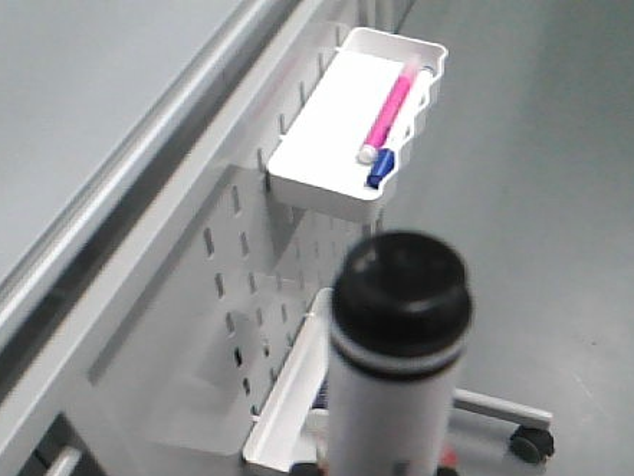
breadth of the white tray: 92 mm
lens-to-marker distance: 75 mm
